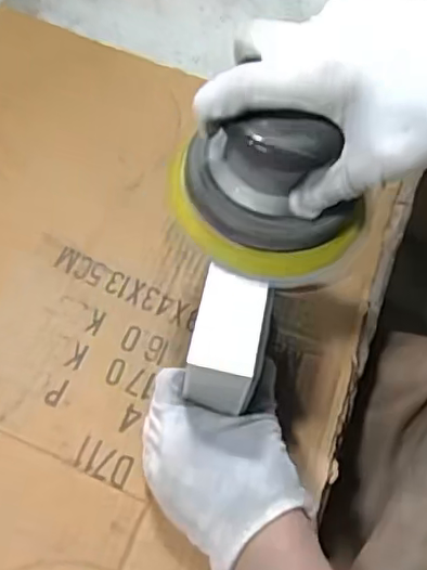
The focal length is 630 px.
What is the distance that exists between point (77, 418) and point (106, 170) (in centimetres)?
20.8

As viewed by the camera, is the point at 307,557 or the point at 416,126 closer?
the point at 416,126

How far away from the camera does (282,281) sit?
344mm

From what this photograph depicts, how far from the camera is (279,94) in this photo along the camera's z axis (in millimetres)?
273

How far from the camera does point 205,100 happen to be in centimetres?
28.6

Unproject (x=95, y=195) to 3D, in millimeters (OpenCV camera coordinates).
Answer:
(-98, -75, 514)

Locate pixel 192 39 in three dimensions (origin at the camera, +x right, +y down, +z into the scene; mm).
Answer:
(-21, -252, 619)

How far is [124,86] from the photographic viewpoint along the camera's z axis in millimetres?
567

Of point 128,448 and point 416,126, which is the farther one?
point 128,448

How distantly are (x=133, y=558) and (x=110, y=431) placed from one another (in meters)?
0.074

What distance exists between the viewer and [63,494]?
40.9 centimetres

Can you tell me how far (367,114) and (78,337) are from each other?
0.270 meters

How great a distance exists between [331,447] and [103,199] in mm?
253

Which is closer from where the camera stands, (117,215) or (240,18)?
(117,215)

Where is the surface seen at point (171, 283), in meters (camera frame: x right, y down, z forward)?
(-0.032, -0.002, 0.483)

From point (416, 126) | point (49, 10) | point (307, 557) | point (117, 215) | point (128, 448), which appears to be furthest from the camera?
point (49, 10)

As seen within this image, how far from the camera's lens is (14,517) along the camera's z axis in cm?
40.2

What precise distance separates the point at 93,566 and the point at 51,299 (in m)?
0.175

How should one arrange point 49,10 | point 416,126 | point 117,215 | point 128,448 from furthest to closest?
point 49,10
point 117,215
point 128,448
point 416,126

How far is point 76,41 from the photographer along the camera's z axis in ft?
1.931

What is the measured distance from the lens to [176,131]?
0.544 meters

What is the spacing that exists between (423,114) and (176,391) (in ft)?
0.660

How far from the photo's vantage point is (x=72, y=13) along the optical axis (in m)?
0.615
